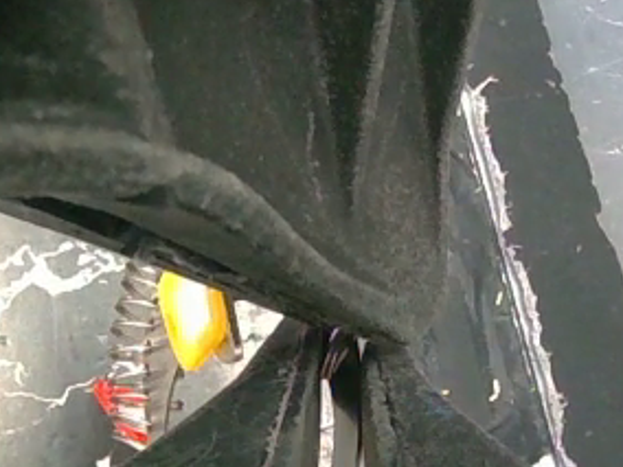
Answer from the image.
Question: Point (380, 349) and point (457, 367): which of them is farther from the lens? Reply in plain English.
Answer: Point (457, 367) is more distant.

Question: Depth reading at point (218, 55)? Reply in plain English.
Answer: 0.074 m from the camera.

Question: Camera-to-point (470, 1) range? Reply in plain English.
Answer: Looks like 0.099 m.

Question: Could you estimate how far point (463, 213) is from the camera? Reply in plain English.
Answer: Looks like 0.377 m.

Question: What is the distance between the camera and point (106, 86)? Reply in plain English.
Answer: Maybe 0.048 m.

